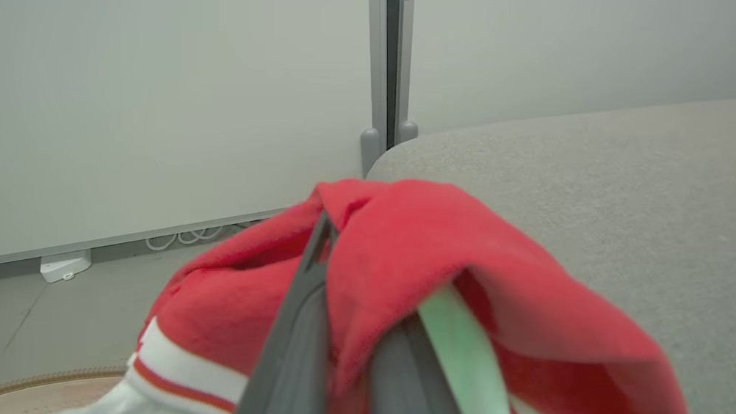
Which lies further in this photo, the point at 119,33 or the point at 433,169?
the point at 119,33

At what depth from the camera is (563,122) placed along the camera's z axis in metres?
0.460

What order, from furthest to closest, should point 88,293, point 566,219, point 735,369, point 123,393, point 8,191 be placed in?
point 88,293 > point 8,191 > point 566,219 > point 735,369 > point 123,393

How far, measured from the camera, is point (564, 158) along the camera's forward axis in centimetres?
37.1

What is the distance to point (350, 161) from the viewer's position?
2.475 ft

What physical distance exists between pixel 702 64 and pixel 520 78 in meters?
0.471

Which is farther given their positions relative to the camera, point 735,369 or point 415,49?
point 415,49

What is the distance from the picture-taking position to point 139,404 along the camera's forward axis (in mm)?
104

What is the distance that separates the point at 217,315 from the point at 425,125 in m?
0.701

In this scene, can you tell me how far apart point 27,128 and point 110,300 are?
1.161 feet

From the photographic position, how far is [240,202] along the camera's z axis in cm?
74.9

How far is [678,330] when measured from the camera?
0.708 ft

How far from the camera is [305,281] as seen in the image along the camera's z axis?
0.076m

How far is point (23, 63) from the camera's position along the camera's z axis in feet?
1.647

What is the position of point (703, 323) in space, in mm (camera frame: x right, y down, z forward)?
(203, 71, 218)

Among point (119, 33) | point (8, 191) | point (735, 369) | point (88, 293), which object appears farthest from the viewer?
point (88, 293)

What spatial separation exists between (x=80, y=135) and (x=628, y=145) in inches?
31.74

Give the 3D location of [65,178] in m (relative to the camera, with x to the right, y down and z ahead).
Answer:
(-0.562, -0.053, 0.623)

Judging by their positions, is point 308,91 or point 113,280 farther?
point 113,280

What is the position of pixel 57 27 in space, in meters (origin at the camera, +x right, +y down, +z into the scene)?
(-0.462, -0.268, 0.488)

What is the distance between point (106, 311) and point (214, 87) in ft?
1.588

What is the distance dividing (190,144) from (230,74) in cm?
15.7

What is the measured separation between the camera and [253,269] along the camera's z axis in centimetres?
11.1
